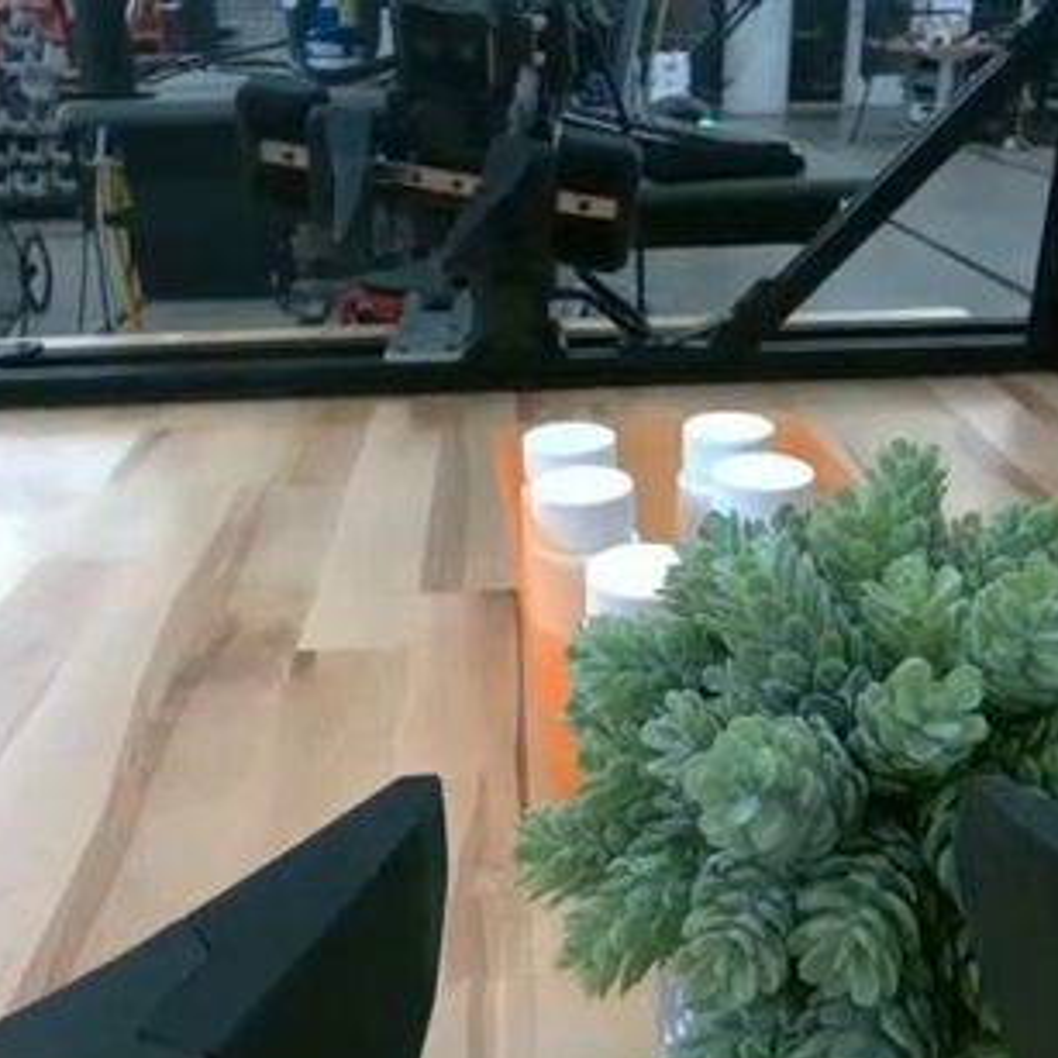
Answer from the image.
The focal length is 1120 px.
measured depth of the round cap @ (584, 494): 11.9in
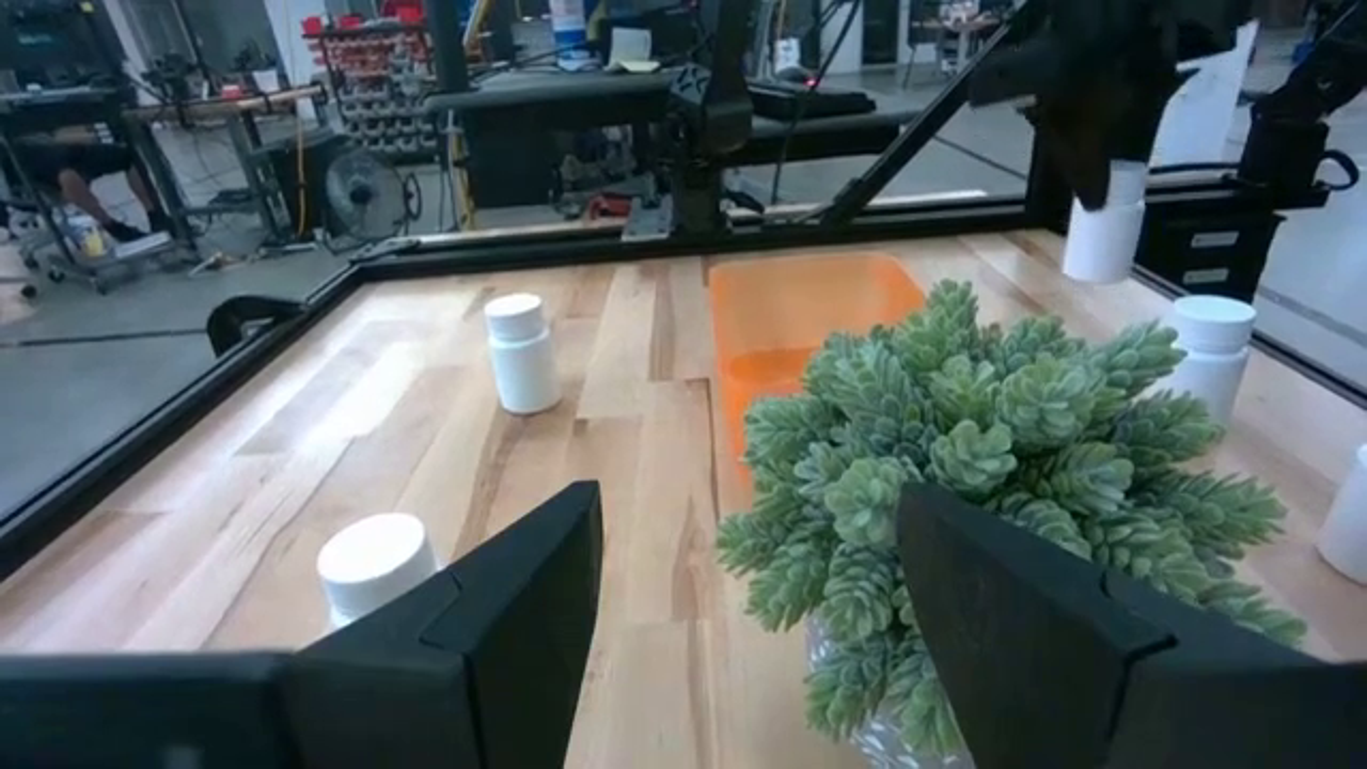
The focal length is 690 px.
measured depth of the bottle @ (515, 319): 17.2in
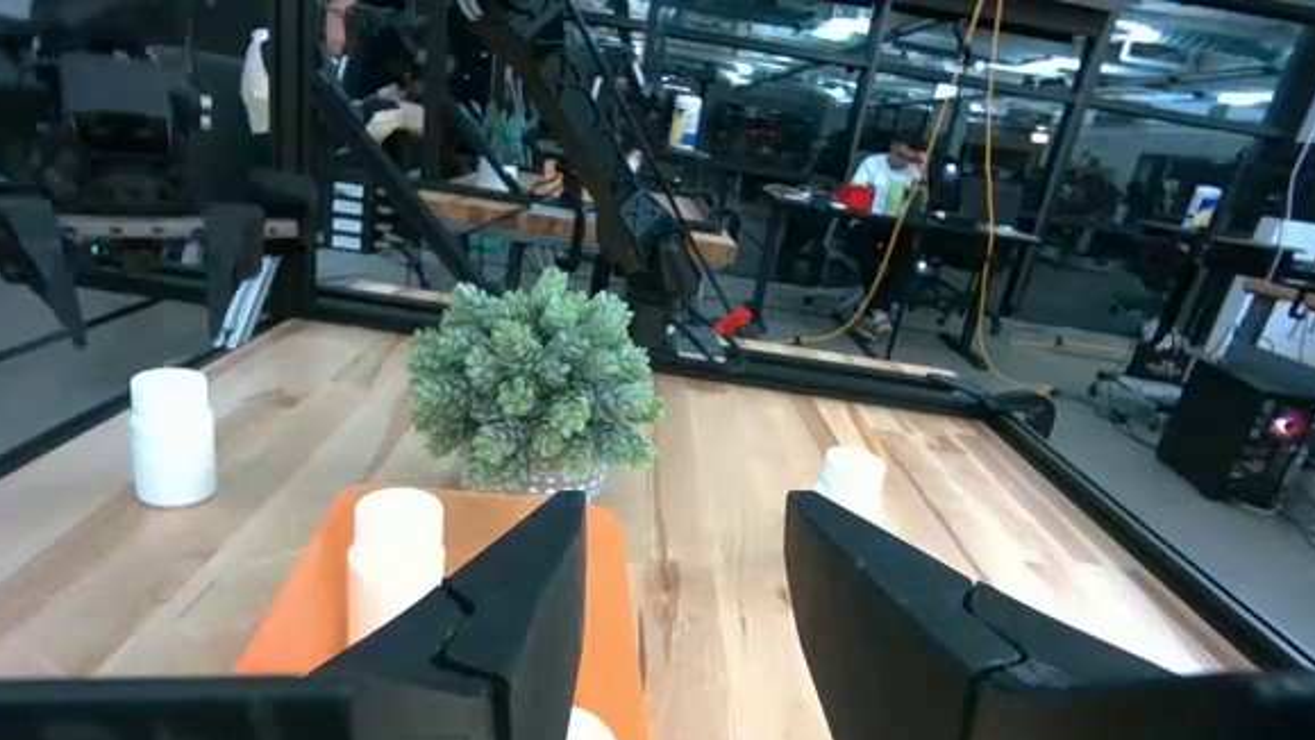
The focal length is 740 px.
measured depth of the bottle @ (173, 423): 15.5in
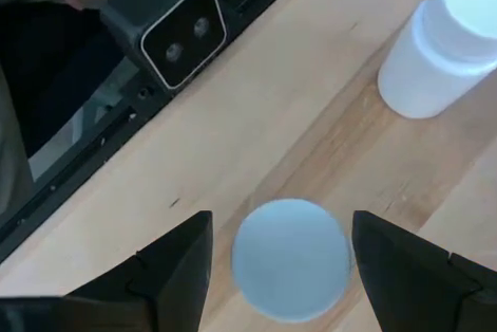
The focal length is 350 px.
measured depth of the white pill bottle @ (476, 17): 4.5in
